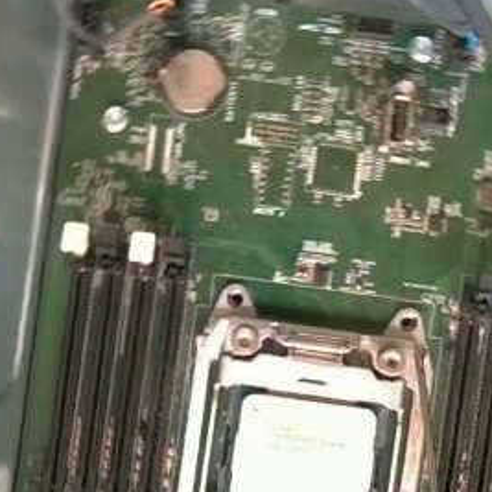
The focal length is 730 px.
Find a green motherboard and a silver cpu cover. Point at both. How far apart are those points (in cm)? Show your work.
Green motherboard: pixel (343, 164), depth ≈ 23.5 cm
Silver cpu cover: pixel (306, 417), depth ≈ 22.7 cm
Offset across the image ≈ 8.0 cm
Depth offset = 23.5 - 22.7 = 0.8 cm
Distance = √(offset across the image² + depth offset²) = √(8.0² + 0.8²) = 8.0 cm
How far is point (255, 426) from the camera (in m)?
0.227
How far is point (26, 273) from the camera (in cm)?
22.8
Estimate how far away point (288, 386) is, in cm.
22.8
